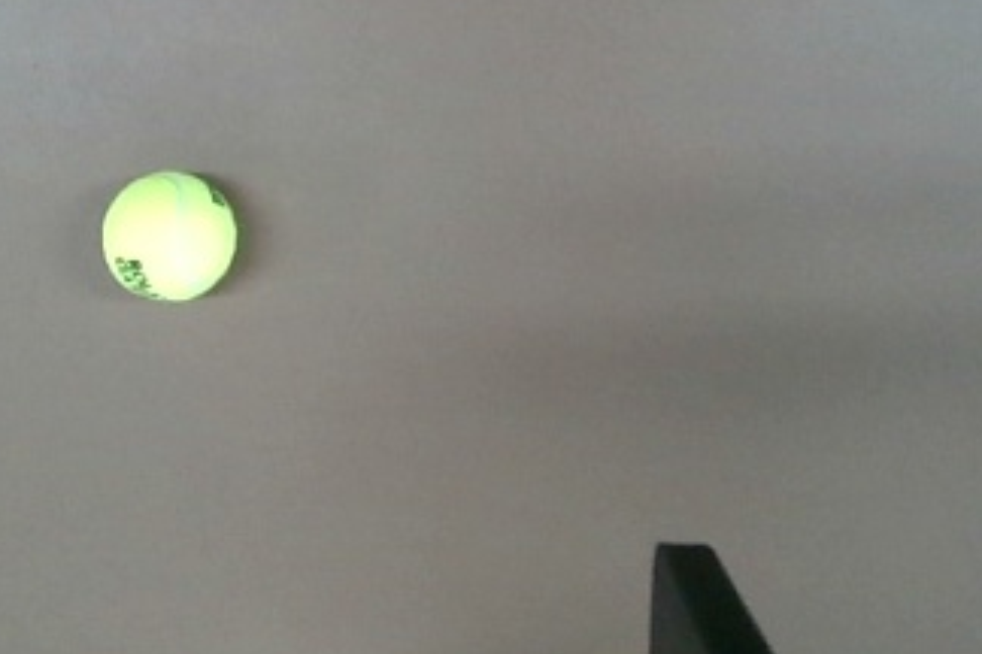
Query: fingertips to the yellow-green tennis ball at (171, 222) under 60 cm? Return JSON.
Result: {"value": true}
